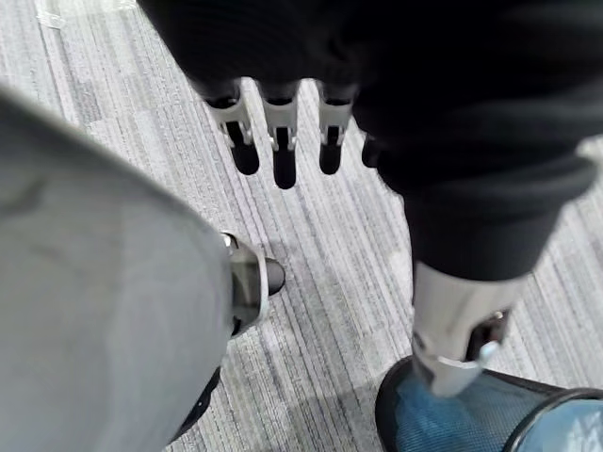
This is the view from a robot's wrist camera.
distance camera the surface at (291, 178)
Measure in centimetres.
17.8 centimetres
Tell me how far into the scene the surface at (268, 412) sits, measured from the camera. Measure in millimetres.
446 millimetres
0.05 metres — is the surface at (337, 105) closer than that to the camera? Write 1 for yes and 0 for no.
0
